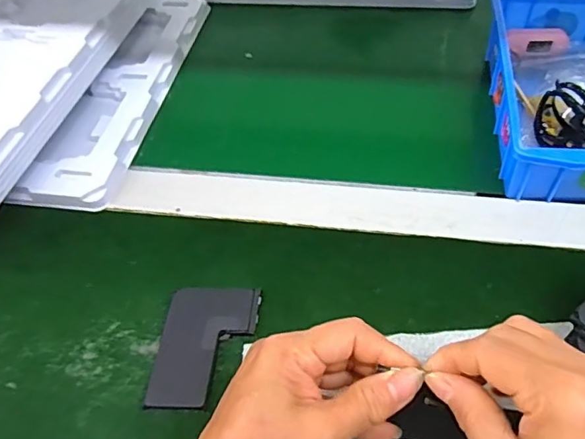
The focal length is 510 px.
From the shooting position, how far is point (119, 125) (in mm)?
446

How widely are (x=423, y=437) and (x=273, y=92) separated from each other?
1.073 feet

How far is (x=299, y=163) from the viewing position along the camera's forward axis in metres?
0.486

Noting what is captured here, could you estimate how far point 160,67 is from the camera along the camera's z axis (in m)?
0.485

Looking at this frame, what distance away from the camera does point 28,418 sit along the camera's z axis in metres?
0.330

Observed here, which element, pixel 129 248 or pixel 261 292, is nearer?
pixel 261 292

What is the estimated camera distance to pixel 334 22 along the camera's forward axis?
1.675 ft

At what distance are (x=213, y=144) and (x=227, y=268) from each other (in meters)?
0.145

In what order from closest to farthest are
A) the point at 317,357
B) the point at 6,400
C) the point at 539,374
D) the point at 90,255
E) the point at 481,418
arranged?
1. the point at 539,374
2. the point at 481,418
3. the point at 317,357
4. the point at 6,400
5. the point at 90,255

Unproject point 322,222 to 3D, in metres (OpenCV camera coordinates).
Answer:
(0.023, 0.002, 0.379)

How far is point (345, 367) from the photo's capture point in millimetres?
276

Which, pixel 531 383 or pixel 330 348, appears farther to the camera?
pixel 330 348

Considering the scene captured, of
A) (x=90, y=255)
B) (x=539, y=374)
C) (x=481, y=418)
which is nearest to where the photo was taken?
(x=539, y=374)

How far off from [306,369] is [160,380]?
0.393 ft

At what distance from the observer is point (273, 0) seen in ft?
1.748

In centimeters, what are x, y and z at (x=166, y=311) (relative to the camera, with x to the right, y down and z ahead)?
(-8.2, 6.0, 35.5)

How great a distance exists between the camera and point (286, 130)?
481 millimetres

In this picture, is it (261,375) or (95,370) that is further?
(95,370)

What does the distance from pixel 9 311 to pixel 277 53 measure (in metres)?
0.314

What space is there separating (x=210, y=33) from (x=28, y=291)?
11.75 inches

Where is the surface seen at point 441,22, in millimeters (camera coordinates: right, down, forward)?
(153, -203, 494)

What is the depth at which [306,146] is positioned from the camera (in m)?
0.484

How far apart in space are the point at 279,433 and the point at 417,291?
0.150 metres
